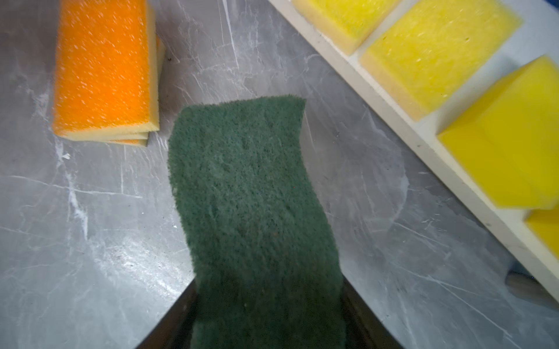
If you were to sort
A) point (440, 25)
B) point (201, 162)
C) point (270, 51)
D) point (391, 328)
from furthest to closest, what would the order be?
point (270, 51)
point (391, 328)
point (440, 25)
point (201, 162)

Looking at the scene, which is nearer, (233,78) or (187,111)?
(187,111)

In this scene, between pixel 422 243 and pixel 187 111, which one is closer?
pixel 187 111

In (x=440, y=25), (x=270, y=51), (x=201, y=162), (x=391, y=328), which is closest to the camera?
(x=201, y=162)

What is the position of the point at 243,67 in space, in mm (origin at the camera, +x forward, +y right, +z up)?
(235, -35, 114)

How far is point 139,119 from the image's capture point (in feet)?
0.504

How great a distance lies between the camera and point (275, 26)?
246 mm

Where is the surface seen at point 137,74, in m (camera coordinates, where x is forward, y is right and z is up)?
(0.158, -0.109, 0.071)

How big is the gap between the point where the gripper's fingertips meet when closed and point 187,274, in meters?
0.140

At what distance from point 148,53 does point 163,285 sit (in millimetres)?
202

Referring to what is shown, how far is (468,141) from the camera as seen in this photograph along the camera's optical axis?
0.142 metres

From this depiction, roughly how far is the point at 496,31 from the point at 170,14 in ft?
1.062

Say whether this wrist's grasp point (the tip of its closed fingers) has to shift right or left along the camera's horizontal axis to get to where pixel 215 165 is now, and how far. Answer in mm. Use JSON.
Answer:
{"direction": "left", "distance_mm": 26}

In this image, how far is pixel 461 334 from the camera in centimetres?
19.9

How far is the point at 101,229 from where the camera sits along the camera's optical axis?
0.199 m

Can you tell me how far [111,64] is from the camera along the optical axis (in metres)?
0.159

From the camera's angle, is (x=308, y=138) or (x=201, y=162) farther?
(x=308, y=138)

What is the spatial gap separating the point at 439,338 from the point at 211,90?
0.345 metres

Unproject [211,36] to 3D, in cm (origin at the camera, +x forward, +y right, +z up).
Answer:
(23.9, -7.4, 15.2)

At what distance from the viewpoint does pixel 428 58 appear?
14.7 centimetres

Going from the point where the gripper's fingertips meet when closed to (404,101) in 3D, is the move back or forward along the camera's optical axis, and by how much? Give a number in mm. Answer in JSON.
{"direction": "forward", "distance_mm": 62}

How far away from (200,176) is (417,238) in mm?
235

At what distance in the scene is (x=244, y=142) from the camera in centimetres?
9.6

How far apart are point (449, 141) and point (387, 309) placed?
6.38 inches

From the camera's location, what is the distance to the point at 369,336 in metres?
0.059

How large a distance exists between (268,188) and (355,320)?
0.181 feet

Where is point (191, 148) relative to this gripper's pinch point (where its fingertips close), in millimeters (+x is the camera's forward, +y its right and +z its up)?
(1, -38, 60)
